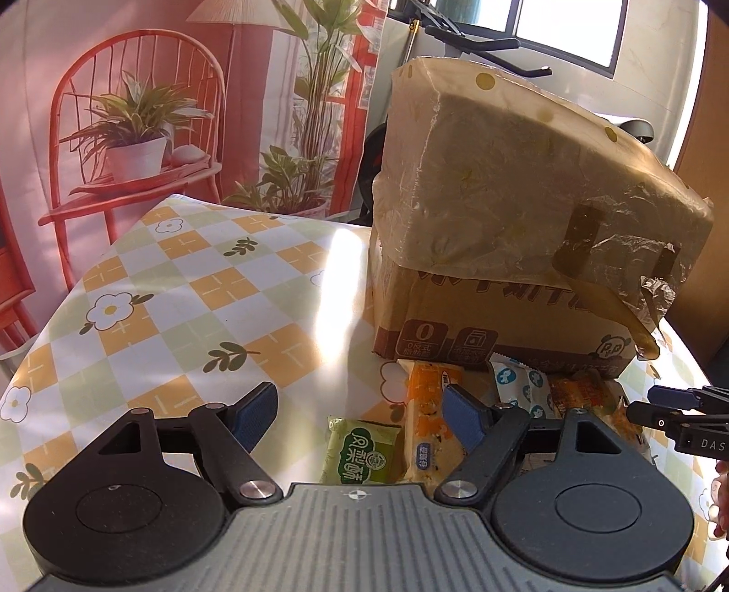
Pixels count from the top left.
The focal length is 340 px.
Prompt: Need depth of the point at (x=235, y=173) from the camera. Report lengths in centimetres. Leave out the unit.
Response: 77.2

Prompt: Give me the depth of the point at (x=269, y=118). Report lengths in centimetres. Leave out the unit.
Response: 75.3

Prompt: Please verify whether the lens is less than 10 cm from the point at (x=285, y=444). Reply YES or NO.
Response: NO

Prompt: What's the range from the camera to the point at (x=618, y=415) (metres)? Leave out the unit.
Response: 0.233

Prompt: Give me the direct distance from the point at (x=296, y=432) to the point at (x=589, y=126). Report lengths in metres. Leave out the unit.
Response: 0.273

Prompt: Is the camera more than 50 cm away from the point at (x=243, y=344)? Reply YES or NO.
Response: NO

